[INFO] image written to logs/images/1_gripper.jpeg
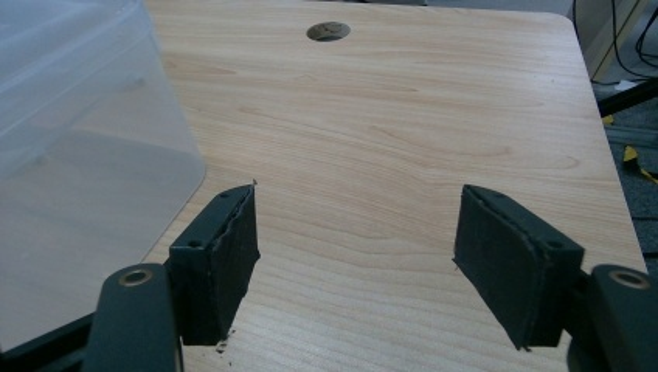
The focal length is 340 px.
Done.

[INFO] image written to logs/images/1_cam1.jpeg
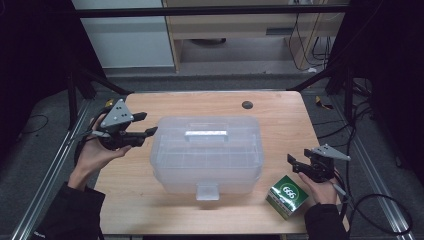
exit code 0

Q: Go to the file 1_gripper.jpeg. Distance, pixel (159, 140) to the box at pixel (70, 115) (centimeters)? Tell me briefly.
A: Around 5.3 centimeters, point to point.
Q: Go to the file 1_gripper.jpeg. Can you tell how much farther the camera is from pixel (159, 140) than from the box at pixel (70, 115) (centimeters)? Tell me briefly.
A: 5.2 centimeters.
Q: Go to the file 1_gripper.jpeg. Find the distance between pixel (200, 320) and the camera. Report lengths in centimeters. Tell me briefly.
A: Its depth is about 6.9 centimeters.
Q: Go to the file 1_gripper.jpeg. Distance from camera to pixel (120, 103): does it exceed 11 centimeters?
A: yes
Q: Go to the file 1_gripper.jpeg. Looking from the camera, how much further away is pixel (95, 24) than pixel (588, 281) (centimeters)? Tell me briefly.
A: Pixel (95, 24) sits 7.9 centimeters further back.
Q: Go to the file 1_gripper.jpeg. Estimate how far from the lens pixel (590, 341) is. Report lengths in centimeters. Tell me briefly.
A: I'd say 6.2 centimeters.
